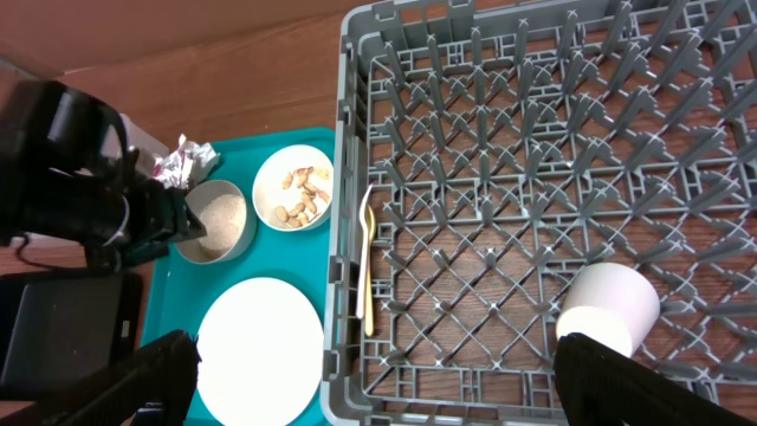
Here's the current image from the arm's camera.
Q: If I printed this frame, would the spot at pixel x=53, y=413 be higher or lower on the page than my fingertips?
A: The spot at pixel x=53, y=413 is lower in the frame.
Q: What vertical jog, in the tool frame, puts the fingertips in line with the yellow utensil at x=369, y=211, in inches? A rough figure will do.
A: For the arm to point straight at the yellow utensil at x=369, y=211, its up/down shift in the gripper's frame is 5 inches down.
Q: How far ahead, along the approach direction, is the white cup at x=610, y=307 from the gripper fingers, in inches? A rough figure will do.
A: For the fingertips to be even with the white cup at x=610, y=307, the arm must advance 7 inches.
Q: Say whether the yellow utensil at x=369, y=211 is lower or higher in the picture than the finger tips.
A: The yellow utensil at x=369, y=211 is higher in the picture.
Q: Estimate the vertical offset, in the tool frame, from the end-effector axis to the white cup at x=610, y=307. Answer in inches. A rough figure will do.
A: The gripper's vertical error to the white cup at x=610, y=307, expressed in its own frame, is 5 inches down.
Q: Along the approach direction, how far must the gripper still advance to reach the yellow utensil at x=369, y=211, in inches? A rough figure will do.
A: Depth-wise, along the approach, the yellow utensil at x=369, y=211 lies in front of the fingers by 14 inches.
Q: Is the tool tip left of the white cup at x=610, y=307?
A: yes
